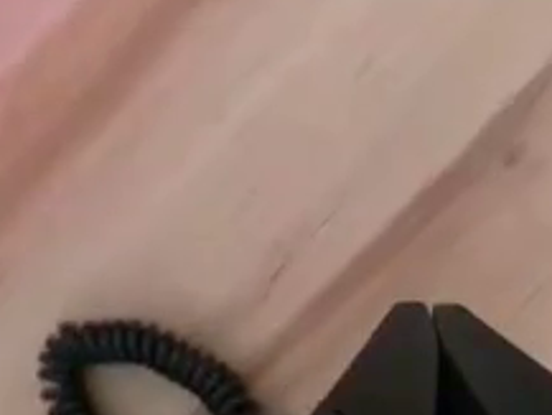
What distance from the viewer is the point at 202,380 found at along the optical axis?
188 mm

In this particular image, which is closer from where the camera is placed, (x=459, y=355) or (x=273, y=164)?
(x=459, y=355)

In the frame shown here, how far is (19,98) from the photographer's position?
21.1 centimetres

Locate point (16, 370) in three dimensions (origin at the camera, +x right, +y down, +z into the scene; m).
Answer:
(-0.061, 0.039, 0.203)

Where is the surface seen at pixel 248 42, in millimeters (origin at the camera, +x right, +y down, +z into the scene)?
(-6, -40, 201)

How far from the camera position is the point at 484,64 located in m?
0.190

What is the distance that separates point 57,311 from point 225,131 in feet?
0.193

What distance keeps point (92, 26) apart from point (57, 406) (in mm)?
92

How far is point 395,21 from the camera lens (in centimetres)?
19.5

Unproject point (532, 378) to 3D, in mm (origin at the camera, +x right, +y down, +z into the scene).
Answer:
(25, 17, 79)

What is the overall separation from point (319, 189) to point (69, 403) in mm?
75

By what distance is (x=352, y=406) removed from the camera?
0.075 m

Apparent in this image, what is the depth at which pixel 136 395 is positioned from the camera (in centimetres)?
19.7

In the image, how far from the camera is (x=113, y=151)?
205 millimetres

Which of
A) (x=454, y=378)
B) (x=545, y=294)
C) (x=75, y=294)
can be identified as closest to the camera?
(x=454, y=378)

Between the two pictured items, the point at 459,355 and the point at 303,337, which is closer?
the point at 459,355

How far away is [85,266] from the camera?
0.665 feet

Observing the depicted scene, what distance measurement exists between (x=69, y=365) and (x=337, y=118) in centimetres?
8.4

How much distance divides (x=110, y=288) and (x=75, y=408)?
0.028 metres

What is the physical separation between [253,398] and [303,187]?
1.98 inches

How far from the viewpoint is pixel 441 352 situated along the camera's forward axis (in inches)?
3.43

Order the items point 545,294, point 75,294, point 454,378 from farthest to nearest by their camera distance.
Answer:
1. point 75,294
2. point 545,294
3. point 454,378

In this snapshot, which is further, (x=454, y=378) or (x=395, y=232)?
(x=395, y=232)
